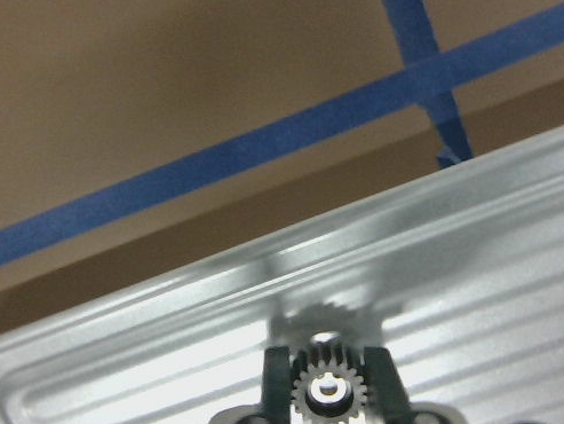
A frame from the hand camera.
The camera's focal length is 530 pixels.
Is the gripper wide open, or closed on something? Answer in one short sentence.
The gripper is closed on a small object.
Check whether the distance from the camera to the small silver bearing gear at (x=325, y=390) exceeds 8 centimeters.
Yes.
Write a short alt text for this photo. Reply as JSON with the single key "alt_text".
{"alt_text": "Close view from a gripper camera of a small toothed part between dark fingers, above a pale ridged surface beside a brown surface with blue tape."}
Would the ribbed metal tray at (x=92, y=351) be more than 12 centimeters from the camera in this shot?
Yes.
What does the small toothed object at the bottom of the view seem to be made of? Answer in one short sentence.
It seems to be made of shiny metal.
